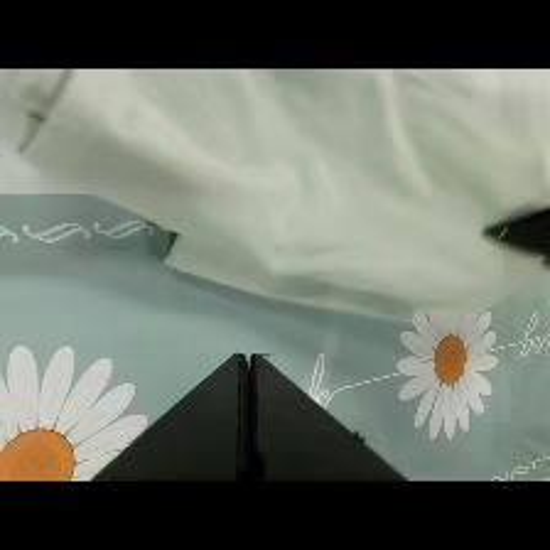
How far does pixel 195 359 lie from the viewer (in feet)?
1.079

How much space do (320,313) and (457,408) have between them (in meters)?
0.158

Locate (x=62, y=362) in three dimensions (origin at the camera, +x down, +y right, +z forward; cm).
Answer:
(3.8, -9.5, 28.8)

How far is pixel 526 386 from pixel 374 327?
7.46 inches

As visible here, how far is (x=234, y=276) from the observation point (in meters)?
0.335

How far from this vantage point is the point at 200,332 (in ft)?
1.085

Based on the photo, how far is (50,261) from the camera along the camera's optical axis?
284 millimetres

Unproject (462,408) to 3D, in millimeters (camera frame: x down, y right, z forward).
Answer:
(97, 160, 458)

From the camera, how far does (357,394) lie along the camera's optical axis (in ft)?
1.303

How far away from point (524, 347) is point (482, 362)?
57 mm

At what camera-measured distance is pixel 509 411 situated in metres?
0.492

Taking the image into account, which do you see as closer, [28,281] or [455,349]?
[28,281]

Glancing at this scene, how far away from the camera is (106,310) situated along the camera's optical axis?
0.985 feet

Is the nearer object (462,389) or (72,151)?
(72,151)

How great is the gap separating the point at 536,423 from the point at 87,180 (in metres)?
0.432

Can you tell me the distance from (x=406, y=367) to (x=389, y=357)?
0.019 meters

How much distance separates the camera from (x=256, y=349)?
0.352 m

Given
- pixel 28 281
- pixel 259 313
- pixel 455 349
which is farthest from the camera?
pixel 455 349

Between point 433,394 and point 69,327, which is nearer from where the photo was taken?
point 69,327

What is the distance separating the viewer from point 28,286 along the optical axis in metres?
0.279

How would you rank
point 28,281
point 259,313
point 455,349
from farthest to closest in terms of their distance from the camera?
1. point 455,349
2. point 259,313
3. point 28,281

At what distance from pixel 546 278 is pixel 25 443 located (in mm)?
444

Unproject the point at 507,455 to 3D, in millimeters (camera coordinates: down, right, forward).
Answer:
(143, 209, 491)
